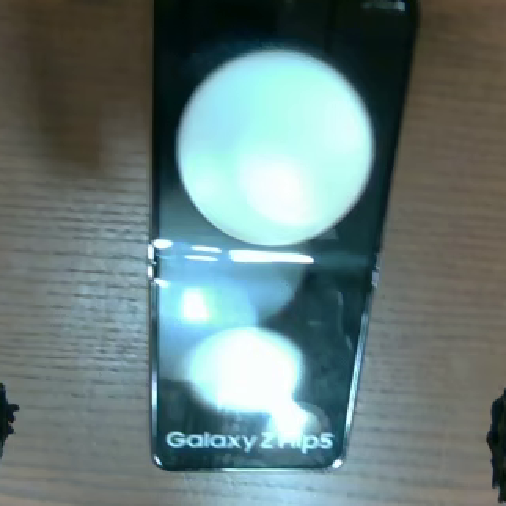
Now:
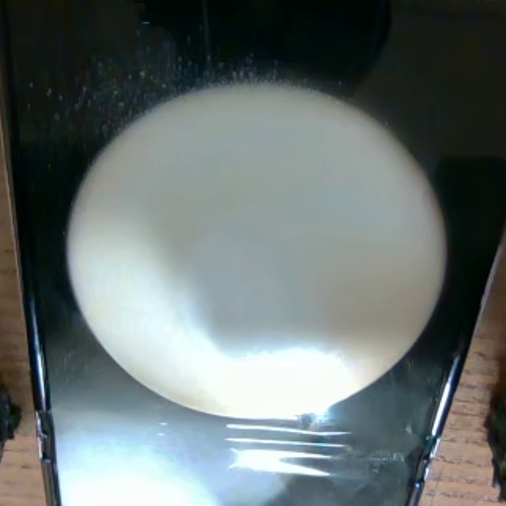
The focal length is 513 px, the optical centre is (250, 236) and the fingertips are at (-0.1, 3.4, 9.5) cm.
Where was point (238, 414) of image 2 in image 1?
[263, 242]
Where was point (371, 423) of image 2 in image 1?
[340, 246]
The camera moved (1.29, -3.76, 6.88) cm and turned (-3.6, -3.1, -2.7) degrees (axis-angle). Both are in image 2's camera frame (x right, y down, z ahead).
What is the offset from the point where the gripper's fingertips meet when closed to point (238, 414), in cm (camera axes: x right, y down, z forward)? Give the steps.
In image 1: (263, 242)
Lens distortion: small
With the camera's turn undone = (263, 242) rotated by (3.6, 3.1, 2.7) degrees = (291, 211)
Parallax in y = 211 - 414 = -203 px
Pixels from centre = 211 - 236 = -25 px
Depth = (focal length * move down - pixels from centre * move ahead) / parallax = (513 * (-3.76) - (-25) * 6.88) / (-203) = (-1928.88 - (-172)) / (-203) = -1756.88 / (-203) = 8.7 cm
Right of the camera = (x - centre x) * depth / focal length = (238 - 250) * 8.7 / 513 = -0.2 cm
Down from the camera = (y - centre y) * depth / focal length = (414 - 236) * 8.7 / 513 = 3.0 cm
Offset = (right, down, depth) - fingertips = (-0.2, 3.0, 8.7) - (-0.1, 3.4, 9.5) = (-0.1, -0.4, -0.8) cm
Would the fingertips close on that exact spot? yes
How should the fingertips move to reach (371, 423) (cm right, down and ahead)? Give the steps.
In image 1: (340, 246)
Lens distortion: small
With the camera's turn undone = (340, 246) rotated by (3.6, 3.1, 2.7) degrees = (369, 219)
Parallax in y = 219 - 423 = -204 px
Pixels from centre = 219 - 236 = -17 px
Depth = (focal length * move down - pixels from centre * move ahead) / parallax = (513 * (-3.76) - (-17) * 6.88) / (-204) = (-1928.88 - (-116.96)) / (-204) = -1811.92 / (-204) = 8.9 cm
Right of the camera = (x - centre x) * depth / focal length = (371 - 250) * 8.9 / 513 = 2.1 cm
Down from the camera = (y - centre y) * depth / focal length = (423 - 236) * 8.9 / 513 = 3.2 cm
Offset = (right, down, depth) - fingertips = (2.1, 3.2, 8.9) - (-0.1, 3.4, 9.5) = (2.2, -0.2, -0.6) cm
Would the fingertips close on that exact spot? maybe
